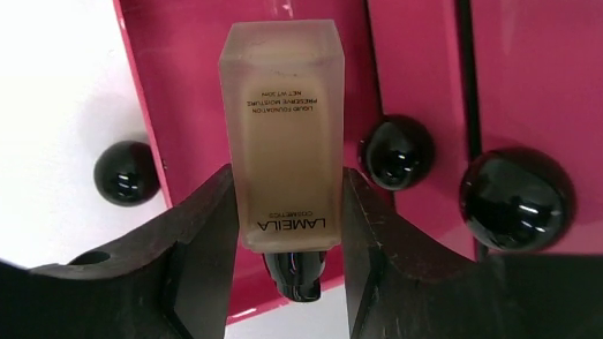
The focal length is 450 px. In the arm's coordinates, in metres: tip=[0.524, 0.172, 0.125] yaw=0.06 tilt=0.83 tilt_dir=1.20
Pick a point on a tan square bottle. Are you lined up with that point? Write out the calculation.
Tan square bottle: pixel (281, 128)
Going straight down, the gripper lands at: (289, 177)
Offset right in the image ~ -0.011 m
Offset up in the image ~ 0.021 m
Image right, in the arm's axes = (cos(yaw), sin(yaw)) = (cos(0.06), sin(0.06)) = (0.998, 0.060)
Image up, in the arm's axes = (-sin(yaw), cos(yaw)) = (-0.060, 0.998)
Move = offset right * image right + offset up * image up = -0.011 * (0.998, 0.060) + 0.021 * (-0.060, 0.998) = (-0.012, 0.020) m
New position = tip + move = (0.524, 0.172) + (-0.012, 0.020) = (0.512, 0.192) m
Distance to move = sqrt((-0.012)**2 + 0.020**2) = 0.023 m
Lined up (within 0.02 m)? 0.023 >= 0.02, so no
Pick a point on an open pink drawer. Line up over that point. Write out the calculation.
Open pink drawer: pixel (188, 19)
Going straight down, the gripper lands at: (289, 177)
Offset right in the image ~ -0.016 m
Offset up in the image ~ 0.058 m
Image right, in the arm's axes = (cos(yaw), sin(yaw)) = (cos(0.06), sin(0.06)) = (0.998, 0.060)
Image up, in the arm's axes = (-sin(yaw), cos(yaw)) = (-0.060, 0.998)
Move = offset right * image right + offset up * image up = -0.016 * (0.998, 0.060) + 0.058 * (-0.060, 0.998) = (-0.019, 0.057) m
New position = tip + move = (0.524, 0.172) + (-0.019, 0.057) = (0.505, 0.229) m
Distance to move = sqrt((-0.019)**2 + 0.057**2) = 0.060 m
Lined up already (within 0.02 m)? 0.060 >= 0.02, so no
